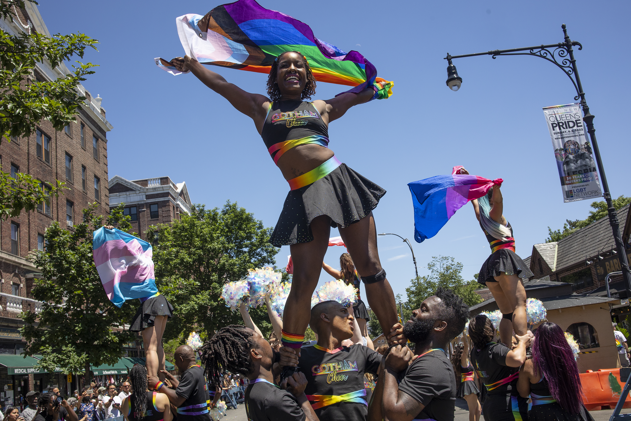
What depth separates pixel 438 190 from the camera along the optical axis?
171 inches

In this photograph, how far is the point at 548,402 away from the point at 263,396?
87.8 inches

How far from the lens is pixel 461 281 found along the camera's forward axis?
28.8 meters

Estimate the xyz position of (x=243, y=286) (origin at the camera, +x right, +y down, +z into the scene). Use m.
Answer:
(-0.76, 0.79, 5.36)

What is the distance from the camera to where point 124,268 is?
696cm

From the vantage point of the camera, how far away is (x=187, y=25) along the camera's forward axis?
159 inches

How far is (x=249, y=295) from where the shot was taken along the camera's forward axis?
5.35 meters

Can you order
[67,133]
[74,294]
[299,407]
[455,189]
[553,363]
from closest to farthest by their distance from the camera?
[299,407] → [553,363] → [455,189] → [74,294] → [67,133]

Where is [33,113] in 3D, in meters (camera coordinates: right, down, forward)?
(-3.89, -1.34, 7.07)

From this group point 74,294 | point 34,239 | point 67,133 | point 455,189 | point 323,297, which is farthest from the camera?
point 67,133

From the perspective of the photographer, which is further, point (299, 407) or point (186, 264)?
point (186, 264)

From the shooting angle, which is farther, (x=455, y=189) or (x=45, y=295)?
(x=45, y=295)

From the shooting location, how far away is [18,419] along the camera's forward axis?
7.93m

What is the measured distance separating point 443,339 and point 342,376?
658mm

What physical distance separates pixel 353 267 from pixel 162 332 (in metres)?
2.76

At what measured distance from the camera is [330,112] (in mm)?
3695

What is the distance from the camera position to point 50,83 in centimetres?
771

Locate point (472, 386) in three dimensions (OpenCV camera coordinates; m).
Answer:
(2.59, 2.91, 8.45)

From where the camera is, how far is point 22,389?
21109 mm

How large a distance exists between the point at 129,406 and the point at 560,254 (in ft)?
121

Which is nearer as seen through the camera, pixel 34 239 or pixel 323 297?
pixel 323 297

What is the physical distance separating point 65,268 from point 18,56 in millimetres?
9569

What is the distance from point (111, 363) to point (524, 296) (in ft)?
46.7
